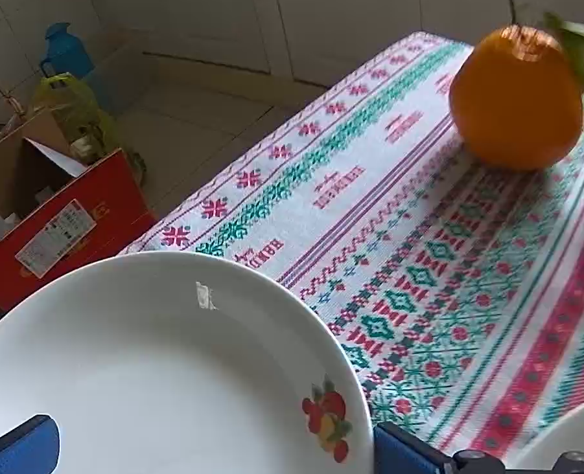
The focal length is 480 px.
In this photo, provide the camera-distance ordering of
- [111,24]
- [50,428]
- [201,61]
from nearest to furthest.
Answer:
[50,428]
[201,61]
[111,24]

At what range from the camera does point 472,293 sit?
0.685ft

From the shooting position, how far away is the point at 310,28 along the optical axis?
1092mm

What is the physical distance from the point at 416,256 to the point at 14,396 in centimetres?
18.8

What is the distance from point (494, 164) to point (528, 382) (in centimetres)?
12.9

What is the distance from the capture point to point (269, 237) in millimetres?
245

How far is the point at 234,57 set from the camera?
1.330 metres

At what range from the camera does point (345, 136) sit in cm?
29.1

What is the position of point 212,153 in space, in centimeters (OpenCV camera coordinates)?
(-20.5, -22.6, 126.4)

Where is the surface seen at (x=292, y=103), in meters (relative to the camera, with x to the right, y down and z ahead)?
(0.008, -0.373, 1.311)

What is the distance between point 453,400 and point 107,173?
2.105 ft

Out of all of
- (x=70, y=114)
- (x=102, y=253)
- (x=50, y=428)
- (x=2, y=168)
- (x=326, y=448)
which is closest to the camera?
(x=50, y=428)

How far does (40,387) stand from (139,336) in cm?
4.7

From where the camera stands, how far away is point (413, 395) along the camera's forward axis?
0.179 metres

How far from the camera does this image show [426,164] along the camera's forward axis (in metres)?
0.271

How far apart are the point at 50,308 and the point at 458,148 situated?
0.237m

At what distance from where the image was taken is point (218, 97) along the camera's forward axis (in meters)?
1.452

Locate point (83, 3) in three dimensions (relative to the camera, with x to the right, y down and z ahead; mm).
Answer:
(-692, -863, 1462)

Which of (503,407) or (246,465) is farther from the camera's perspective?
(503,407)

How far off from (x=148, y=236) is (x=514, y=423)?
0.673 ft

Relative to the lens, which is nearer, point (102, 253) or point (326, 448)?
point (326, 448)

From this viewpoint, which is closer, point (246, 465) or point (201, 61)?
point (246, 465)

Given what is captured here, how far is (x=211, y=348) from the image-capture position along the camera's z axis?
163mm
